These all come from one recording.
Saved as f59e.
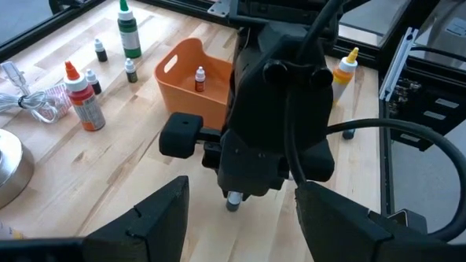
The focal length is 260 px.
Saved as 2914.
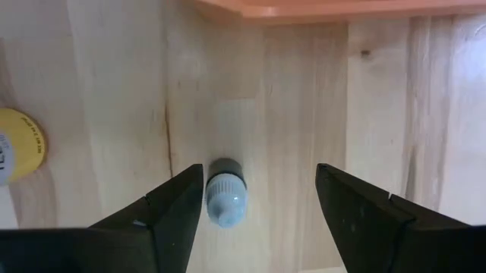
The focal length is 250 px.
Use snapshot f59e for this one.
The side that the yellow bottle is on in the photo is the right.
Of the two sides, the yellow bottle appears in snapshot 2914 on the left.
